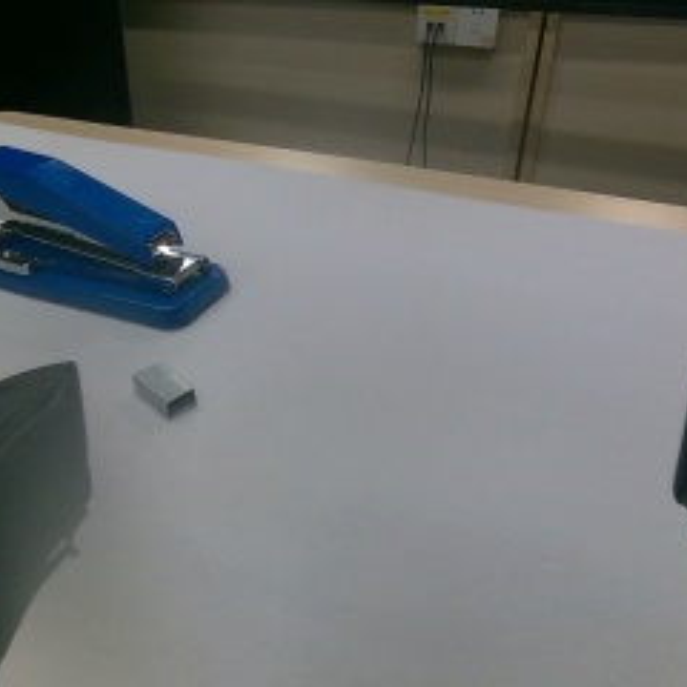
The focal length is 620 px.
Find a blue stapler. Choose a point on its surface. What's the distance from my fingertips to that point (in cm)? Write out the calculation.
Where the fingertips would meet: at (371, 390), depth: about 11.2 cm
Blue stapler: at (81, 250), depth: about 29.6 cm
Ahead = object depth - fingertip depth = 29.6 - 11.2 = 18.4 cm
Right of the fingertips: about -12.3 cm
Down from the fingertips: about -5.3 cm
Straight-line distance = sqrt(ahead^2 + right^2 + down^2) = sqrt(18.4^2 + (-12.3)^2 + (-5.3)^2) = 22.8 cm
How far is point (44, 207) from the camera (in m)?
0.291
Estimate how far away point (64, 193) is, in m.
0.285
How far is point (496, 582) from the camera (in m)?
0.173
